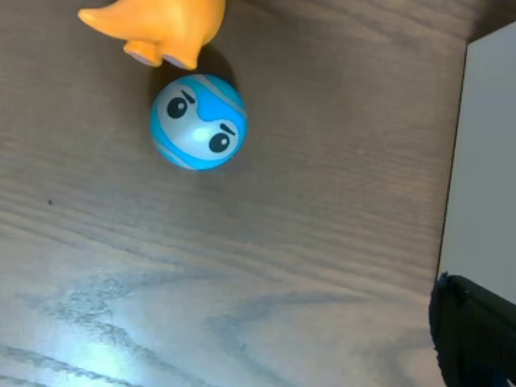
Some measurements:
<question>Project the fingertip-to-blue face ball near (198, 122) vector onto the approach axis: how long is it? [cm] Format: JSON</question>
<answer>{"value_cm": 16.5}</answer>
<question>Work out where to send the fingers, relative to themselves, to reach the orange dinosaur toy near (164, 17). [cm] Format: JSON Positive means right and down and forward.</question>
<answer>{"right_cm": -2.4, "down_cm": -1.5, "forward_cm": 20.0}</answer>
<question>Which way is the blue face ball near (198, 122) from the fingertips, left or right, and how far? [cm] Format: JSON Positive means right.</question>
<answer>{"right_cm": -0.4}</answer>
